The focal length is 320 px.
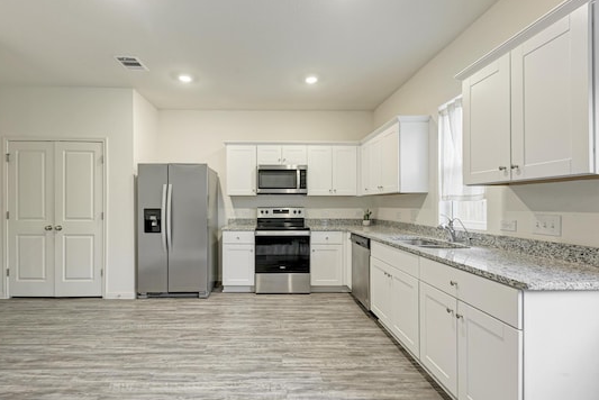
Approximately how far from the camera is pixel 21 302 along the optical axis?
3.82 m

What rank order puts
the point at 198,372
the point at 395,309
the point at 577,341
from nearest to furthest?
the point at 577,341
the point at 198,372
the point at 395,309

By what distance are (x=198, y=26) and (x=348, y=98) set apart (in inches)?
103

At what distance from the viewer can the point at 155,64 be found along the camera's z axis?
3.39m

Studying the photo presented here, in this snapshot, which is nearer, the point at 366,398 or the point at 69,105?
the point at 366,398

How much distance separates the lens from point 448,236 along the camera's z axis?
9.85 ft

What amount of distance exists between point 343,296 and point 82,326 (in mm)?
3166

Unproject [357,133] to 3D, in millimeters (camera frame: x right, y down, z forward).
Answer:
(958, -1121, 5415)

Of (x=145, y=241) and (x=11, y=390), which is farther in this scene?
(x=145, y=241)

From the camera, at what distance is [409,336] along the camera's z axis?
8.60 ft

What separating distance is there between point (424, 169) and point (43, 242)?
4901mm

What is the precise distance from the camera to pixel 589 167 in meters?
1.51

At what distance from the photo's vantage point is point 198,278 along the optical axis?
424 cm

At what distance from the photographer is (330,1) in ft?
7.91

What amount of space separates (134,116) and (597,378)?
4.82m

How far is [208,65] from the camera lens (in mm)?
3460

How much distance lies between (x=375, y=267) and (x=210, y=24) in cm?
281

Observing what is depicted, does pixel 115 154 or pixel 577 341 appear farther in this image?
pixel 115 154

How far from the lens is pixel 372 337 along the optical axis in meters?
3.11

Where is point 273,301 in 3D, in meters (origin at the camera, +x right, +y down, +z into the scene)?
(-0.35, 1.34, 4.17)

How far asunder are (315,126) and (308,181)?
1.04 m

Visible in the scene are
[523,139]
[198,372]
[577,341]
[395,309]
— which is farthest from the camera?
[395,309]

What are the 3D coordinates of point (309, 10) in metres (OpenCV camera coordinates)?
(0.07, -1.49, 2.51)
